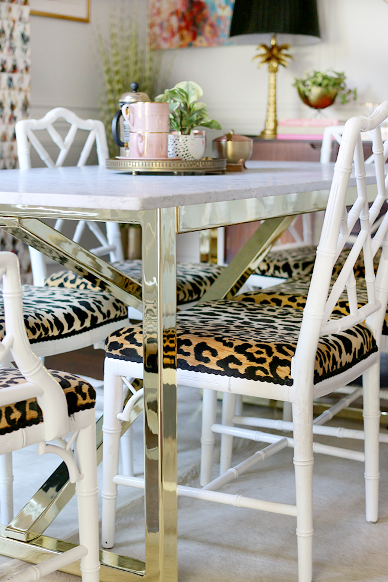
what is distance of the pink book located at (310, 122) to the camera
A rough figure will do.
178 in
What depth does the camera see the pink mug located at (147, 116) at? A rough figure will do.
104 in
